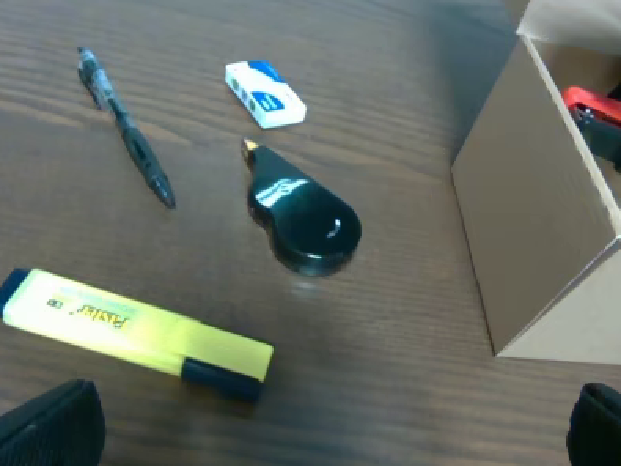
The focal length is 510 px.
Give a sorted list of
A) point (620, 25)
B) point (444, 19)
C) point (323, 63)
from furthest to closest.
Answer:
point (444, 19), point (323, 63), point (620, 25)

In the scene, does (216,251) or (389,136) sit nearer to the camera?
(216,251)

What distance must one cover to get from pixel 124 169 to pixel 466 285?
196 mm

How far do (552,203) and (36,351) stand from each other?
0.224 meters

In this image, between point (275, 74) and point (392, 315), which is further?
point (275, 74)

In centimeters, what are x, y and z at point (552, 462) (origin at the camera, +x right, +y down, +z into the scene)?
(10.8, 10.3, 22.3)

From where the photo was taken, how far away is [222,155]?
0.993ft

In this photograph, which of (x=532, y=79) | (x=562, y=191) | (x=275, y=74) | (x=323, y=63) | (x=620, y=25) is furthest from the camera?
(x=323, y=63)

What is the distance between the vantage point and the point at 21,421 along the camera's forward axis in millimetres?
79

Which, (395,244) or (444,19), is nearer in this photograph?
(395,244)

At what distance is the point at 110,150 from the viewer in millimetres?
289

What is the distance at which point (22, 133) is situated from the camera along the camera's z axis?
0.285 metres

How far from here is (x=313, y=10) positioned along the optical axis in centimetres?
43.1

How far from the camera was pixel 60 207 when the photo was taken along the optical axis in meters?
0.259

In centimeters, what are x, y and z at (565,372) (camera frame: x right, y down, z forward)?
(13.0, 7.1, 25.3)

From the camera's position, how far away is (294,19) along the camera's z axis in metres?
0.415

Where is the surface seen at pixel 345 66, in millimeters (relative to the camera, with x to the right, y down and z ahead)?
(27, -125, 385)

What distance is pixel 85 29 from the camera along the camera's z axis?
354mm

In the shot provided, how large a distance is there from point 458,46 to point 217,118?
0.788 feet

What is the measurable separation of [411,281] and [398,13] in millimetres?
292

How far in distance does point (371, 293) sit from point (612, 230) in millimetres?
118

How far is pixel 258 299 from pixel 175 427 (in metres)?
0.068

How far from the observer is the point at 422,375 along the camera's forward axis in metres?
0.238
